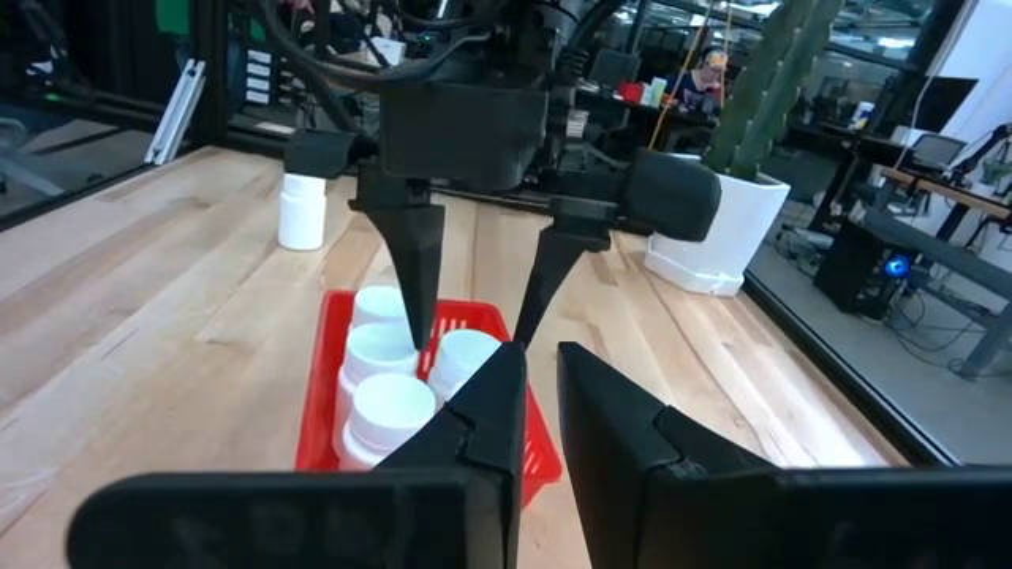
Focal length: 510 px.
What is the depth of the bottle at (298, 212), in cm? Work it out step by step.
True size: about 3.9 cm
Opposite edges: (281, 211), (325, 214)
Size in the image = sqrt((325 - 281)^2 + (214 - 211)^2) = 44 px
Distance from the camera = focal length * true size / size in the image = 510 * 3.9 / 44 = 45.2 cm
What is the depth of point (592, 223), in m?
0.223
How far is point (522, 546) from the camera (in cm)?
26.5
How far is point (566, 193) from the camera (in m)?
0.229
